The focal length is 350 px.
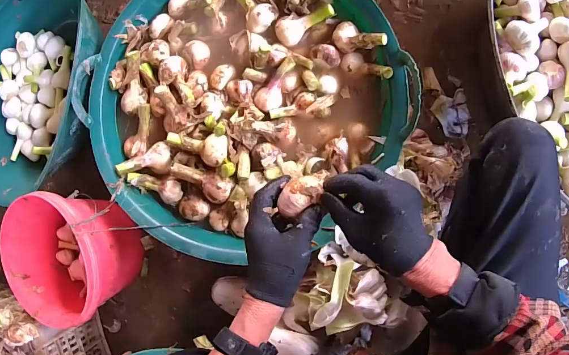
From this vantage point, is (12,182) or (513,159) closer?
(513,159)

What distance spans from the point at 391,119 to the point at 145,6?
0.501 meters

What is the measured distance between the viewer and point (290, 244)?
34.1cm

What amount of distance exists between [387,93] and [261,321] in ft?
1.279

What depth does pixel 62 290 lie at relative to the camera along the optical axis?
61.7cm

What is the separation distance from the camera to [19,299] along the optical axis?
0.512 m

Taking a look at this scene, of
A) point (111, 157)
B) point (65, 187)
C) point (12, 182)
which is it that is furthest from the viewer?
point (65, 187)

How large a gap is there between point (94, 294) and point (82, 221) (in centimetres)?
12.5

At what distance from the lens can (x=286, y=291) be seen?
333 millimetres

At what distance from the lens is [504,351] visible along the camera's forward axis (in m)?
0.264

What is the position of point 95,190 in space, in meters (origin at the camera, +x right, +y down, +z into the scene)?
(-0.485, 0.043, 0.807)

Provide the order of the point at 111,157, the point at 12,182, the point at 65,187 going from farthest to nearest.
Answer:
the point at 65,187, the point at 12,182, the point at 111,157

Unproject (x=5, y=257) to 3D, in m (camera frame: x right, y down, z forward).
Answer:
(-0.552, 0.176, 0.515)

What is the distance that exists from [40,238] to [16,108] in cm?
36.0

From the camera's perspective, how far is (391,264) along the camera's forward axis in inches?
12.33

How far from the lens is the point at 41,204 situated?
60.5 centimetres

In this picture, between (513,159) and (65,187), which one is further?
(65,187)

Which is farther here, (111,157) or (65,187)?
(65,187)

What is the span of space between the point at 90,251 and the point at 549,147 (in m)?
0.689

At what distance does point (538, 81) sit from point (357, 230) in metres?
0.426

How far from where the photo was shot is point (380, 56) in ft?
1.719

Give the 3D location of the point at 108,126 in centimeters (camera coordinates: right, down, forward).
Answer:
(-32.6, -8.8, 58.3)

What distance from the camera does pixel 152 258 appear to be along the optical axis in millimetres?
716
